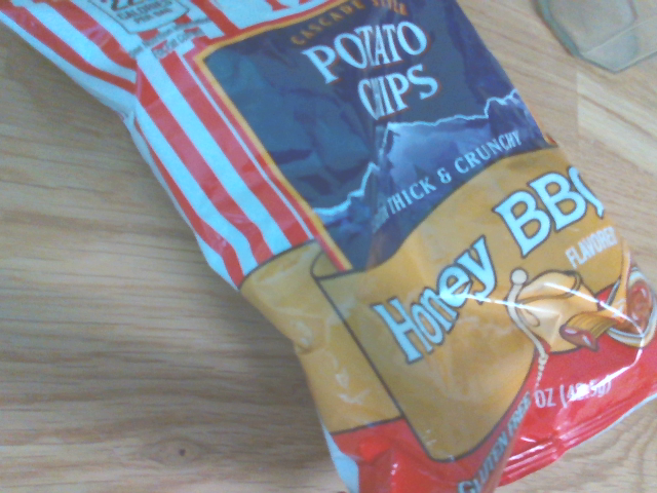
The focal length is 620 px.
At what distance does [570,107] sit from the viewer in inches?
10.40

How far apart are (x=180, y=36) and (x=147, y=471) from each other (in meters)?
0.106

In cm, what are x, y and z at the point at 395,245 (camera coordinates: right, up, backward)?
(1.5, -0.1, -14.6)

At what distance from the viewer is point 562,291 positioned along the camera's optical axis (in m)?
0.159

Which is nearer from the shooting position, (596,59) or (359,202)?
(359,202)

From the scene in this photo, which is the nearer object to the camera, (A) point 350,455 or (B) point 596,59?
(A) point 350,455

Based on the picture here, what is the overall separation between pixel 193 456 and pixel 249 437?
0.016m

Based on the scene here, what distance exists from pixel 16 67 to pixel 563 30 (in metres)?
0.213

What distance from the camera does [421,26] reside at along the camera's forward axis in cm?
17.7

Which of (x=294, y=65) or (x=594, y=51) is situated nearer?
(x=294, y=65)

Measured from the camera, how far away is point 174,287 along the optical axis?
0.557 ft

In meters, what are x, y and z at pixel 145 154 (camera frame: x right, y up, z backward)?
(-0.044, 0.020, -0.148)

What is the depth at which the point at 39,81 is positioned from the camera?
0.164 m

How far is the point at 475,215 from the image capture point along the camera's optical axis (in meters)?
0.157

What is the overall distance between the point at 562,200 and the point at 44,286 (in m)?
0.133

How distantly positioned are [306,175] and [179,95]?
0.034 metres

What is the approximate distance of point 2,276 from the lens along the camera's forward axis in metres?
0.151

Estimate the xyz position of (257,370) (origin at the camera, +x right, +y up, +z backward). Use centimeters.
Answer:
(-2.1, -3.7, -17.6)

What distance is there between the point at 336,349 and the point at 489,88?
0.089m

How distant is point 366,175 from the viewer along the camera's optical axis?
139mm

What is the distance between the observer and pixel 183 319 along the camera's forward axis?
0.169 meters
